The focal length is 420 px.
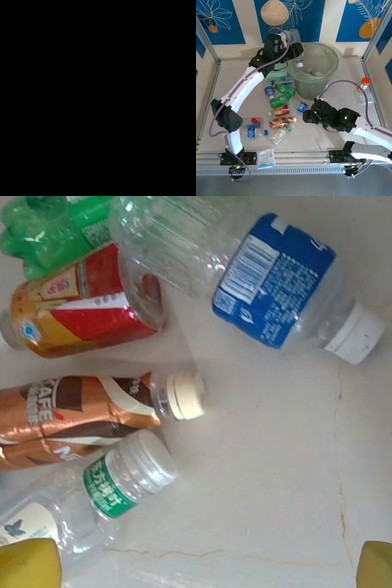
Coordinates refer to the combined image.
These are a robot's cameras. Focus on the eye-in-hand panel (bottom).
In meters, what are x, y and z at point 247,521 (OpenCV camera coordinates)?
(0.033, 0.083, 0.266)

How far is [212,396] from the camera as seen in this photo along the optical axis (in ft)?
0.943

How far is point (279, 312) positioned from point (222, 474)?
11.4 centimetres

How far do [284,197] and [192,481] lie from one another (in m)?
0.201

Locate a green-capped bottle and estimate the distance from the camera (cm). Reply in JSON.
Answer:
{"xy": [93, 497], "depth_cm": 26.2}

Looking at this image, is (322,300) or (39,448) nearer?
(322,300)

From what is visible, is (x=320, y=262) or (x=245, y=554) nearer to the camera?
(x=320, y=262)

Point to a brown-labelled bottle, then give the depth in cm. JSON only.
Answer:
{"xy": [68, 423], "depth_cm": 26.9}

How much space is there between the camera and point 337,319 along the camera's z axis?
0.230 metres

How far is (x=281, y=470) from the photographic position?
0.262 meters

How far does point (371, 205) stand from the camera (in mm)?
265

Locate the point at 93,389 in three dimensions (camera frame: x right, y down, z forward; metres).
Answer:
(-0.065, -0.001, 0.273)

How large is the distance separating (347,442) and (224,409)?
0.081m

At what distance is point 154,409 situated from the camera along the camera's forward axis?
266 millimetres

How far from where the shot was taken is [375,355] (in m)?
0.251

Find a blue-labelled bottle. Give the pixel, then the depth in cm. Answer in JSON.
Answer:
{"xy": [249, 266], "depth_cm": 21.8}

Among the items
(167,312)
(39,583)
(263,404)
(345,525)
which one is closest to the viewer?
(39,583)

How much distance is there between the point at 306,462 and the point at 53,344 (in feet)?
0.611

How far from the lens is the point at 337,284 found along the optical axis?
8.94 inches

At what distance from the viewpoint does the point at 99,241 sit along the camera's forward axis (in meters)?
0.290
